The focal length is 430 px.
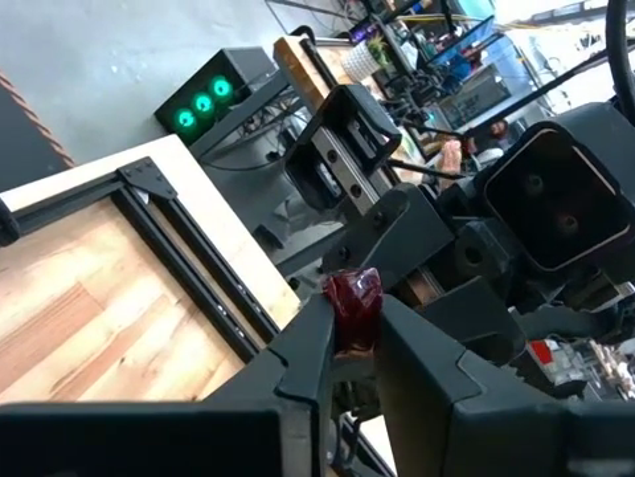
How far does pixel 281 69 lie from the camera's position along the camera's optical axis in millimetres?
1407

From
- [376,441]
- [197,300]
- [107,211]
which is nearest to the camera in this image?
[107,211]

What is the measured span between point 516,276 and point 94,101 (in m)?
1.97

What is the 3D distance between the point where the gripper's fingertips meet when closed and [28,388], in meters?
0.34

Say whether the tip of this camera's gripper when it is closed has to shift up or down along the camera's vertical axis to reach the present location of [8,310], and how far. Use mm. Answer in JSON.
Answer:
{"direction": "down", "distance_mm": 39}

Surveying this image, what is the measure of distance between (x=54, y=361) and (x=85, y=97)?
5.572ft

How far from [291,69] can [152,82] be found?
108.8 centimetres

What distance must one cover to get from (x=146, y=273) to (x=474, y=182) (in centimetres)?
39.9

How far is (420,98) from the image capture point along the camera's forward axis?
2461 mm

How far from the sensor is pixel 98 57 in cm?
191.0

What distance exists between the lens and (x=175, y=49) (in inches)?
96.90

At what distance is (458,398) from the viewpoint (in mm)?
59

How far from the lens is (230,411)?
0.112 feet

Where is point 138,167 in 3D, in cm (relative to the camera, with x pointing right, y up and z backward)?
(-22.1, 8.7, -52.8)

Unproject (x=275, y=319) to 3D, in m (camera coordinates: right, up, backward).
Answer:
(-0.061, -0.119, -0.626)

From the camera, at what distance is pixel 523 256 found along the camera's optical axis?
0.18 meters

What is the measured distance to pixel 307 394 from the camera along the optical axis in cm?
6.0

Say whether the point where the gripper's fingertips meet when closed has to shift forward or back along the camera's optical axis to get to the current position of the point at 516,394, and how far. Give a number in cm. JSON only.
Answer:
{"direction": "back", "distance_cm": 5.0}

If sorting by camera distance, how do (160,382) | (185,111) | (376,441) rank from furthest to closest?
(185,111) → (376,441) → (160,382)

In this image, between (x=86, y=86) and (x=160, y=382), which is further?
(x=86, y=86)

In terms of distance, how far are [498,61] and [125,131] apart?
3001 millimetres

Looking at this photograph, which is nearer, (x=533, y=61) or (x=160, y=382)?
(x=160, y=382)

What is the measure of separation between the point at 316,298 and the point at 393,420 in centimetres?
3.2

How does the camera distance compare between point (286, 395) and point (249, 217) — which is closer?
point (286, 395)

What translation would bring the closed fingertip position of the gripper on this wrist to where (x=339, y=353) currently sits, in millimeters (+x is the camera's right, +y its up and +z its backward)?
(-6, -7, 8)

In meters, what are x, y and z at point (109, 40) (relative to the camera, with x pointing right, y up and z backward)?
(-0.989, 0.939, -2.031)

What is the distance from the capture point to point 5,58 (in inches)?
59.81
